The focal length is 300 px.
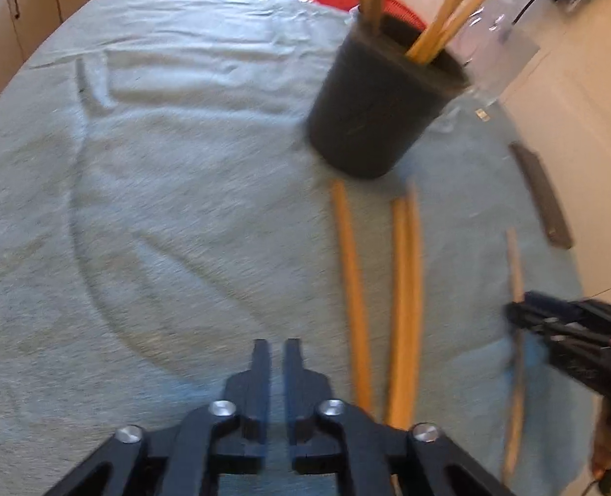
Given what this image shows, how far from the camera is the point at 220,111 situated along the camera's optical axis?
201 mm

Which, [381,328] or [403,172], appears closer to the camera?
[381,328]

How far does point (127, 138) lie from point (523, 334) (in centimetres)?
35.0

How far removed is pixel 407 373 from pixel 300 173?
14.1cm

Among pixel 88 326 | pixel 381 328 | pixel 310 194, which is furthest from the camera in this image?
pixel 310 194

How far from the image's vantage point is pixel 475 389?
172 mm

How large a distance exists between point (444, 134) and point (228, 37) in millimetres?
248

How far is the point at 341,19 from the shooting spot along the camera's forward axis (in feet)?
1.18

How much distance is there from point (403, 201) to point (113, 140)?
0.695 feet

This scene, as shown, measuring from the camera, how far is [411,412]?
15.0cm

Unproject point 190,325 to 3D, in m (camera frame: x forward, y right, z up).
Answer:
(0.136, -0.056, -0.038)

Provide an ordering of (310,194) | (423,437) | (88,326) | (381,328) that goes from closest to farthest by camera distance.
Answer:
(423,437) → (88,326) → (381,328) → (310,194)

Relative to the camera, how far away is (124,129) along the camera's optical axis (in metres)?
0.17

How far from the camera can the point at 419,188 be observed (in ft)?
0.76

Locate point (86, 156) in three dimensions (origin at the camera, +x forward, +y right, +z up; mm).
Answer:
(153, -141, 64)

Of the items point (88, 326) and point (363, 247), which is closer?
point (88, 326)

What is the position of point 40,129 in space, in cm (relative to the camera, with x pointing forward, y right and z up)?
(14.9, -19.6, 9.7)

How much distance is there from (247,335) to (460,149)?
286mm

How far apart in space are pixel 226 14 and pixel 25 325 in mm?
377

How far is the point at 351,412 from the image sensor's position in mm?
74

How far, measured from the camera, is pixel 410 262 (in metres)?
0.19

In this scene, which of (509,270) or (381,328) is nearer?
(381,328)

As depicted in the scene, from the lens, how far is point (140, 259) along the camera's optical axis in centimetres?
14.1
